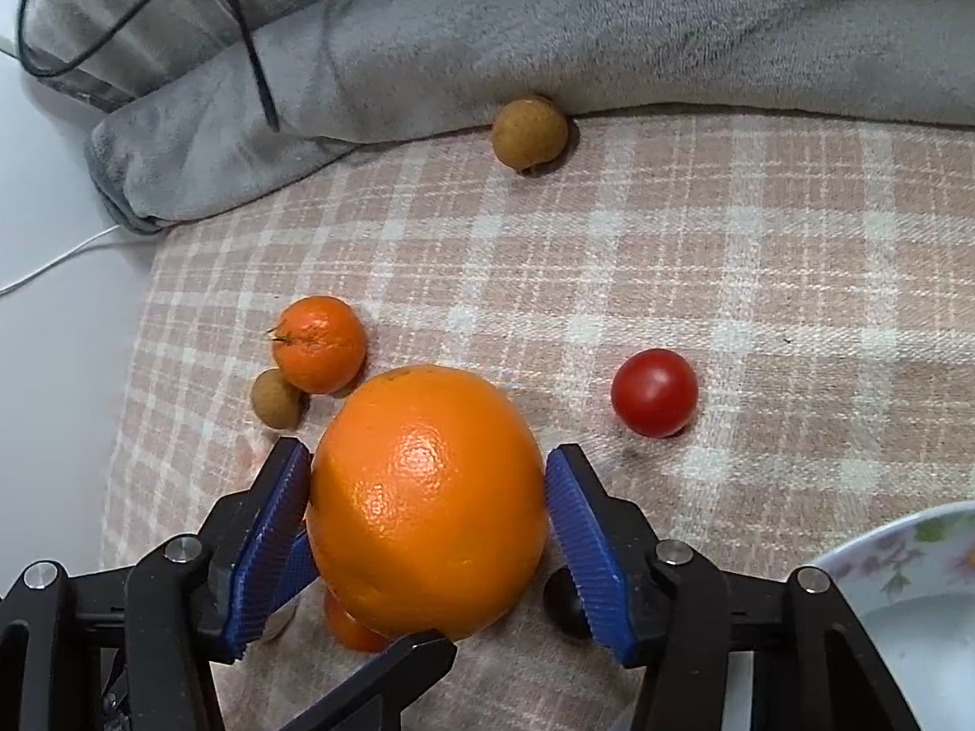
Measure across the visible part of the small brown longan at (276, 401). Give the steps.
Actual size ≈ 2.8 cm
Opposite edges: (254, 381), (299, 422)
Apparent size = √((299 − 254)² + (422 − 381)²) = 61 px
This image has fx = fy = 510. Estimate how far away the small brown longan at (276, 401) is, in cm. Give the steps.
Distance = focal length × actual size ÷ apparent size = 510 × 2.8 ÷ 61 = 23.4 cm
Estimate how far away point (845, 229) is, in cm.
11.5
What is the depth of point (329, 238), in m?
0.249
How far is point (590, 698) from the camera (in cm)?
12.2
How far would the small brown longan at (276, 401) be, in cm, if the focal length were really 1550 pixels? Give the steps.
Distance = focal length × actual size ÷ apparent size = 1550 × 2.8 ÷ 61 = 71.1 cm
